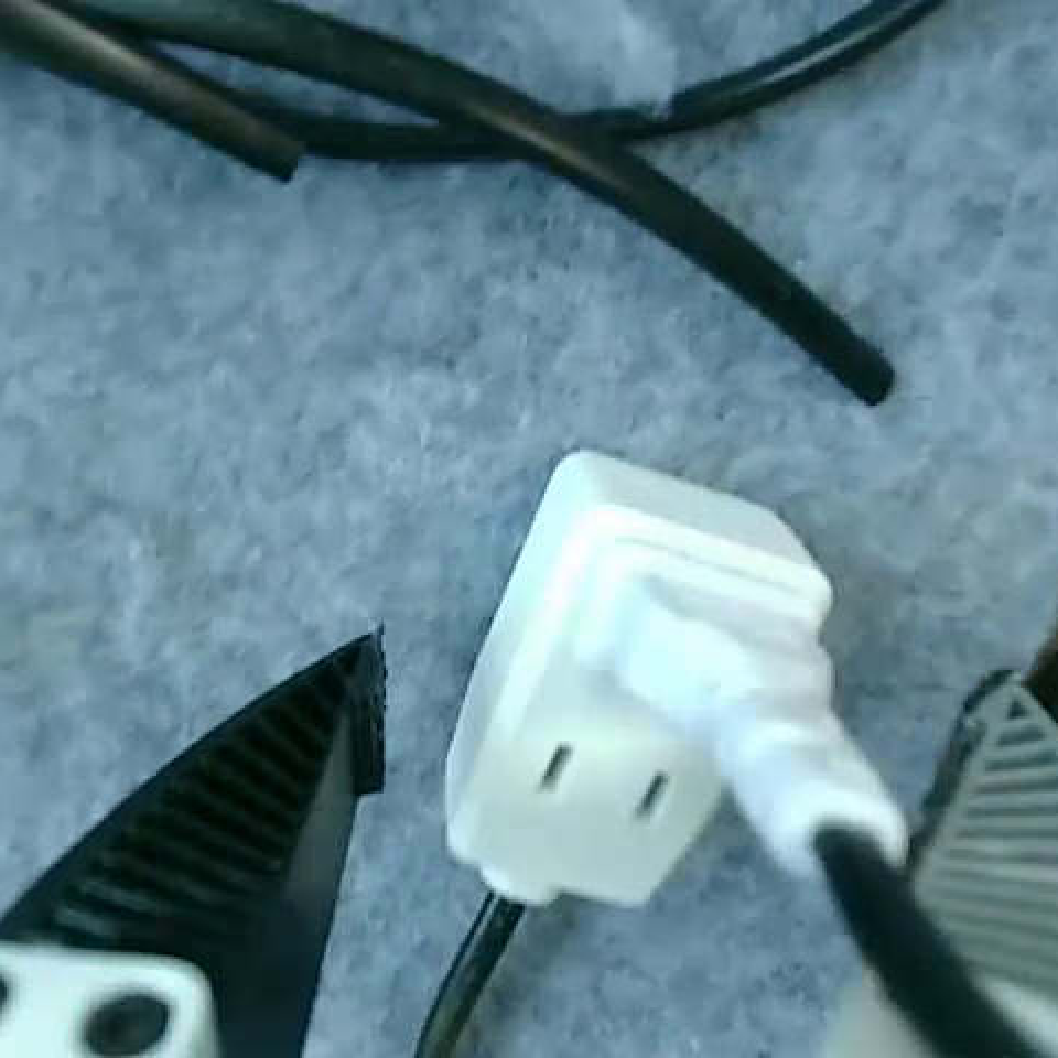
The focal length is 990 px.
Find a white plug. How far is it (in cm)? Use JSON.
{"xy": [651, 671], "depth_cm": 9.0}
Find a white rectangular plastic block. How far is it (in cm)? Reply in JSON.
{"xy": [578, 794], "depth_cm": 10.9}
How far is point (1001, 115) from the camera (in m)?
0.096
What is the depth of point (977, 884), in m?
0.085
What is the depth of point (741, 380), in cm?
10.8
